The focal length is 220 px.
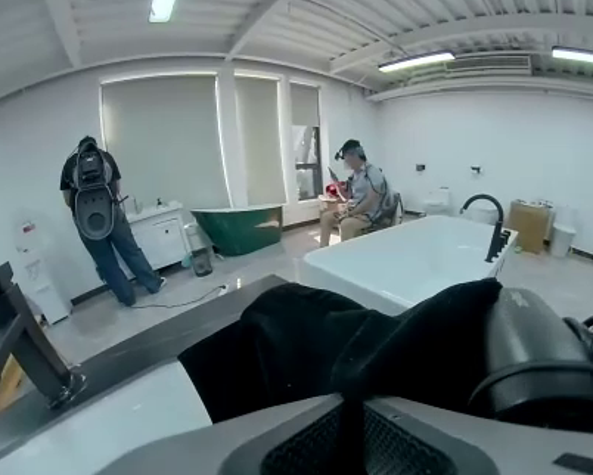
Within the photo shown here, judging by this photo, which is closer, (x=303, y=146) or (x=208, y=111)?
(x=208, y=111)

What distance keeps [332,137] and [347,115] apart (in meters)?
0.638

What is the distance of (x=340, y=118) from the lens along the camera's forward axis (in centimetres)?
431.2

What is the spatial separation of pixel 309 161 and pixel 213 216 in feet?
7.415

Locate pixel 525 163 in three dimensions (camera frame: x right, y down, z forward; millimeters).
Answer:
(3498, -1460, 2434)

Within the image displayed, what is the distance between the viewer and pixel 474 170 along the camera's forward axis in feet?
10.571

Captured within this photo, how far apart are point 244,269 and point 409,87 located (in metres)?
4.273

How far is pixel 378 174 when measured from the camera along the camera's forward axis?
2121 millimetres

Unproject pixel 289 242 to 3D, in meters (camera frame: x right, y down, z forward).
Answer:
(-0.101, 0.074, 3.382)

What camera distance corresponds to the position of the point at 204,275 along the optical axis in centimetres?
254.1

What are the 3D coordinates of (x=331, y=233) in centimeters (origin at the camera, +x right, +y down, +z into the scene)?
(40.0, -5.0, 262.6)

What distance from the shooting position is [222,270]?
2.626 metres

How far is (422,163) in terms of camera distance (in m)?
4.080

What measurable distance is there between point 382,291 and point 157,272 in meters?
2.945

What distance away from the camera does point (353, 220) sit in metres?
2.090

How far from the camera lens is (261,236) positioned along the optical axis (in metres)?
3.229

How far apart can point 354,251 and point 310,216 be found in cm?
328.6

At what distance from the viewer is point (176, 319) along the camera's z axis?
351 millimetres

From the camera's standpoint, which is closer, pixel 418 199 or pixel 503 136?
pixel 503 136

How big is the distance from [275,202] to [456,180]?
11.014 ft

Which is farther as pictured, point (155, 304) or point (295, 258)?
point (295, 258)

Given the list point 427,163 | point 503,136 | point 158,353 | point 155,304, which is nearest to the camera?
point 158,353

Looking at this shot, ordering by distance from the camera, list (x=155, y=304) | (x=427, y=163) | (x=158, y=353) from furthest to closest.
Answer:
(x=427, y=163)
(x=155, y=304)
(x=158, y=353)
